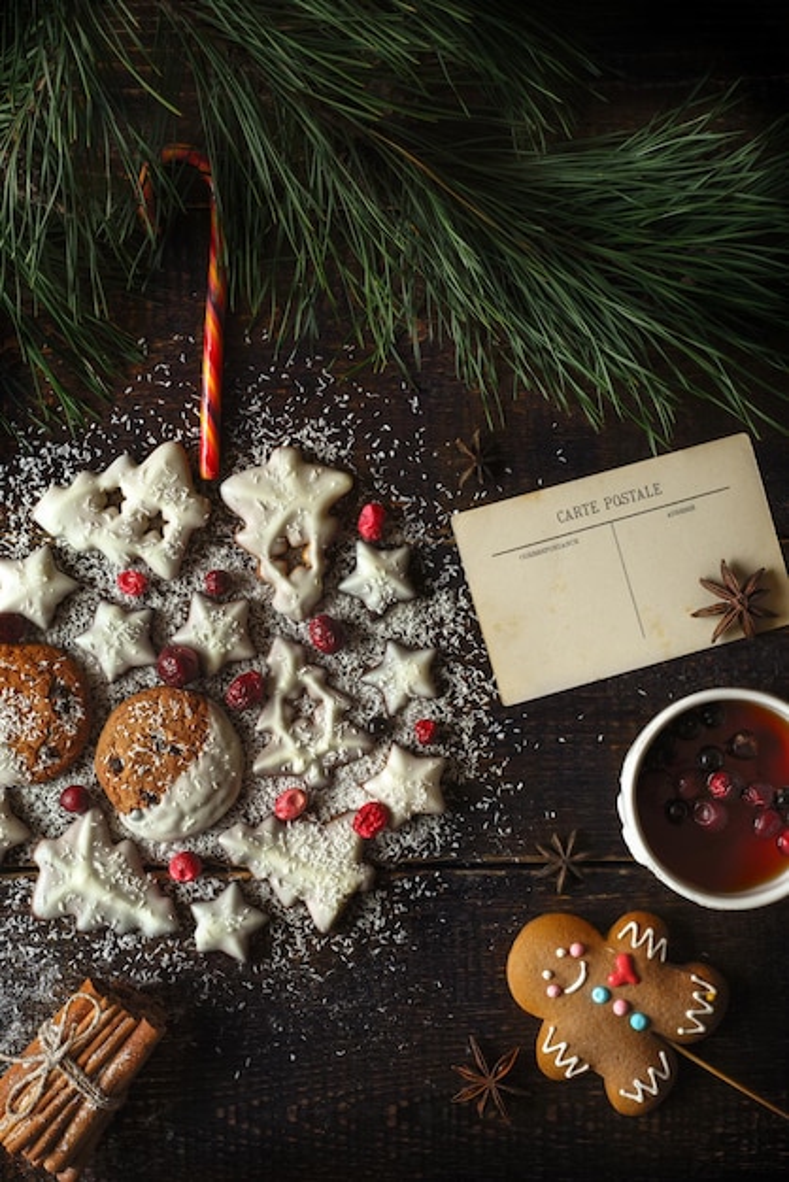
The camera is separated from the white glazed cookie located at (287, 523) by 786 millimeters.
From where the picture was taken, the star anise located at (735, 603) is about 788 millimeters away.
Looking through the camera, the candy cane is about 777 millimeters away.
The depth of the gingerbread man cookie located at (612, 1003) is 785 millimeters.
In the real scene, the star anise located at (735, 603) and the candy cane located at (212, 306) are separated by 265 millimeters, point to point.
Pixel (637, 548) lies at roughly 799 millimeters from the camera.
